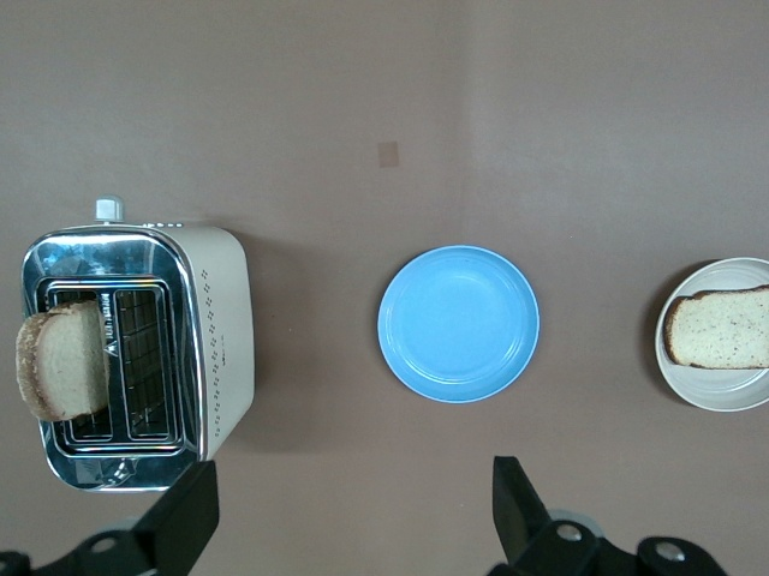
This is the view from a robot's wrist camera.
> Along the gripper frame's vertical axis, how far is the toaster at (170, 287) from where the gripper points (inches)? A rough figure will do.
In the end effector frame, the vertical misalignment between the approach axis and the toaster at (170, 287) is 2 inches up.
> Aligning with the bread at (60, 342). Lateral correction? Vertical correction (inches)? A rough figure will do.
To aim the arm at the bread at (60, 342), jog it 10 inches to the left and 0 inches up.
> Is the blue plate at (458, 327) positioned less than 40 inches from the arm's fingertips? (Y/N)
Y
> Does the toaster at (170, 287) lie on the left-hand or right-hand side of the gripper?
In the photo, the toaster at (170, 287) is found to the left of the gripper.
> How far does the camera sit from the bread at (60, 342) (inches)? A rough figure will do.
The range from the camera to the bread at (60, 342) is 15 inches.
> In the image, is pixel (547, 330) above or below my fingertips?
In the image, pixel (547, 330) is above the fingertips.
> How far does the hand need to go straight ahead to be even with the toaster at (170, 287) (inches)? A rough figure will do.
The remaining forward travel before the fingers are even with the toaster at (170, 287) is 10 inches.
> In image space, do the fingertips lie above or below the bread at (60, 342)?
The fingertips appear below the bread at (60, 342) in the picture.
